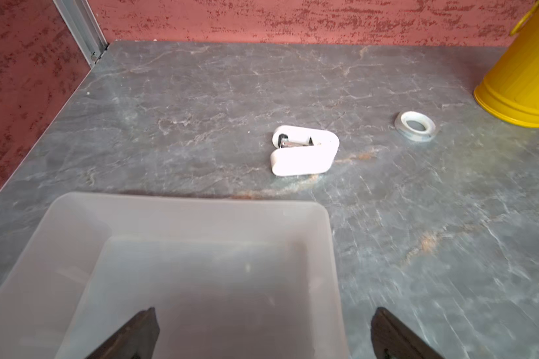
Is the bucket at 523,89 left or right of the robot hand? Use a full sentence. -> With respect to the fingers, the bucket at 523,89 is located on the right.
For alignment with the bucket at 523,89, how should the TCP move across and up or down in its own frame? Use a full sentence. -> In gripper coordinates, pointing the fingers straight at the bucket at 523,89 calls for a shift of 311 millimetres right and 75 millimetres up.
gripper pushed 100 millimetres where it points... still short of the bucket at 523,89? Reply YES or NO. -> YES
